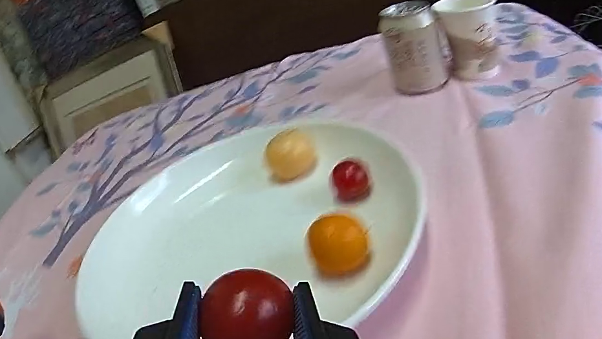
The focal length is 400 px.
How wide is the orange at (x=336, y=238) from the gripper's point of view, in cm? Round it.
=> Something like 3 cm.
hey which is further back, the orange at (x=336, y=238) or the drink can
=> the drink can
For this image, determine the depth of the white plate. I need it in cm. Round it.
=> It's 34 cm away.
